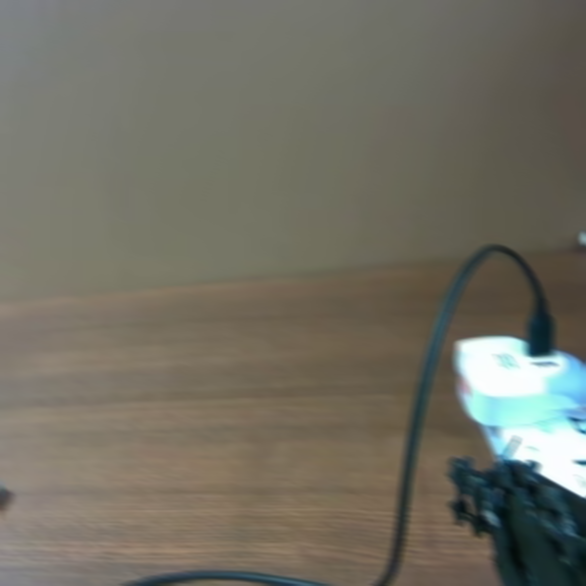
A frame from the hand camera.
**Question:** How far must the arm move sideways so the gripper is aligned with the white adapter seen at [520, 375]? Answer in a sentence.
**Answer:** My estimate is 169 mm right.

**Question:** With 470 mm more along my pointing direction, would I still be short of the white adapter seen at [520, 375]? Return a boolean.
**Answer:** false

